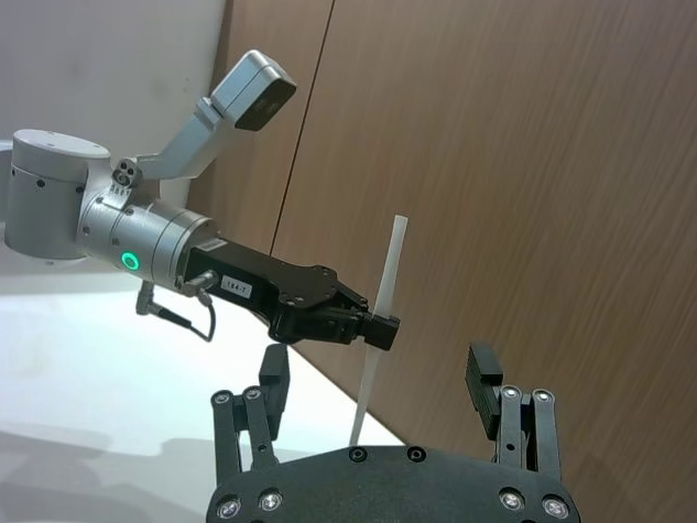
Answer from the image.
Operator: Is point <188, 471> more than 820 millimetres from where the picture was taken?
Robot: no
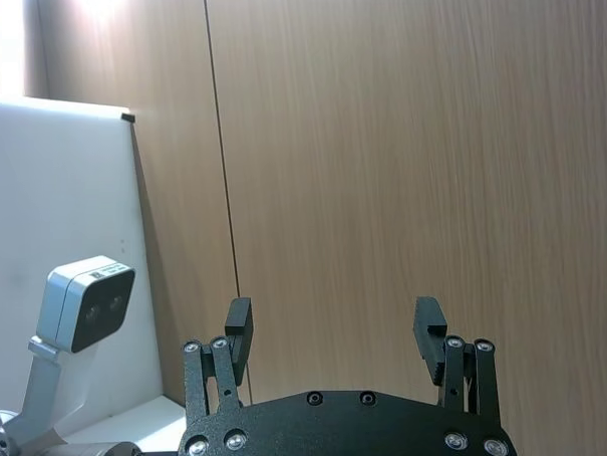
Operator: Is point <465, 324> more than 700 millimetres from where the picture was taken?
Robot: no
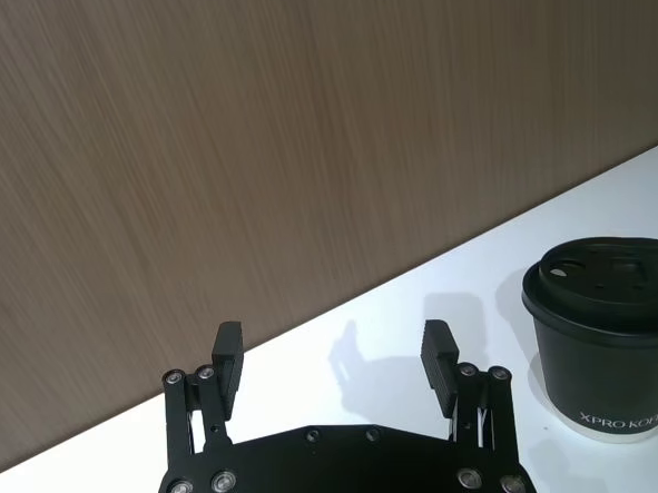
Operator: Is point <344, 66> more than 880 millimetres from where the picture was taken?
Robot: no
